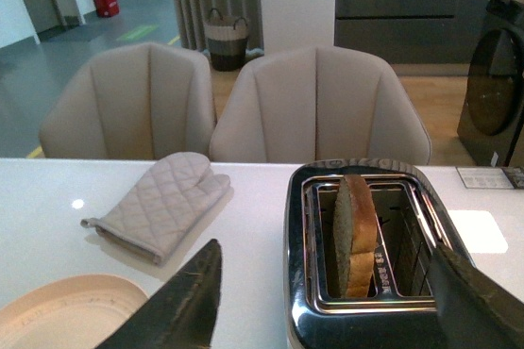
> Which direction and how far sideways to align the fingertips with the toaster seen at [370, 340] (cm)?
Right 4.2 cm
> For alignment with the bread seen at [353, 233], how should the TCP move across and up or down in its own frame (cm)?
Right 3.7 cm and down 11.6 cm
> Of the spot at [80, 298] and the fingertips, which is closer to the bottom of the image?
The spot at [80, 298]
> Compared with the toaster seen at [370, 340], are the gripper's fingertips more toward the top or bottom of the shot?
Top
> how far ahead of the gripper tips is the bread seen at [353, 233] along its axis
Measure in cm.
15.0 cm
